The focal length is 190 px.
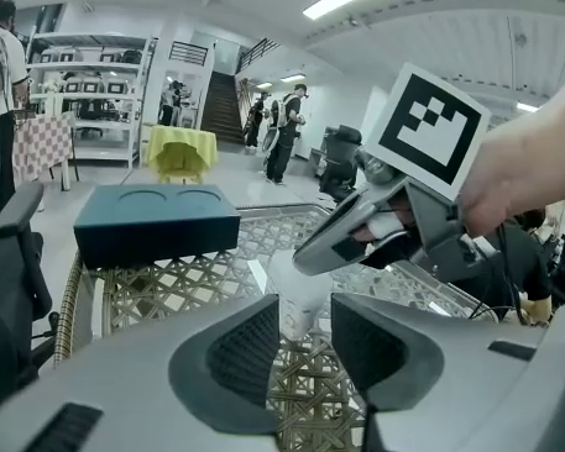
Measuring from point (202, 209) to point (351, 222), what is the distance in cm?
25.7

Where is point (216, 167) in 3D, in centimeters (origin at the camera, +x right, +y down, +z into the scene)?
(-124.4, -107.1, 331.5)

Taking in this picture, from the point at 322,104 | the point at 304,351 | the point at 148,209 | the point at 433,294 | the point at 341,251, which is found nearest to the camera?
the point at 341,251

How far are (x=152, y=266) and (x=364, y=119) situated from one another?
407.1 centimetres

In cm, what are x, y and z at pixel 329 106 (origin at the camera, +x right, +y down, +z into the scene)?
(107.7, -286.4, 380.0)

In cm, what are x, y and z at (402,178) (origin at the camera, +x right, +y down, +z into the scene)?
(7.5, -2.9, 9.9)

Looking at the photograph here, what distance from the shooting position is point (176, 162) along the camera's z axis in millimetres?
1905

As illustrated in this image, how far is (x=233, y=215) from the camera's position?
310 mm

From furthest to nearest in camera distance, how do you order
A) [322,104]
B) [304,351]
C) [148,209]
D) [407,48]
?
[322,104] → [407,48] → [148,209] → [304,351]

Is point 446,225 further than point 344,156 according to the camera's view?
No

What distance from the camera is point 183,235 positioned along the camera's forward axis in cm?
28.0

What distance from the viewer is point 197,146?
150.8 cm

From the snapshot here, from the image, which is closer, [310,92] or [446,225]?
[446,225]

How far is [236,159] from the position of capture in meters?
3.557

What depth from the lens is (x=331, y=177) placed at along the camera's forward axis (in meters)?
1.931

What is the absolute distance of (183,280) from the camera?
269 mm

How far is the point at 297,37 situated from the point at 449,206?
13.905 feet

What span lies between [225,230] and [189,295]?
0.387 feet

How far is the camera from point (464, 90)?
73.32 inches

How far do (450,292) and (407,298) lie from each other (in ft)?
0.450

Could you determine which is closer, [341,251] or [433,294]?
[341,251]

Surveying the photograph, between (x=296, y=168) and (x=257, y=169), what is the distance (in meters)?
0.982

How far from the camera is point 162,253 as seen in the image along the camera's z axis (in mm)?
276
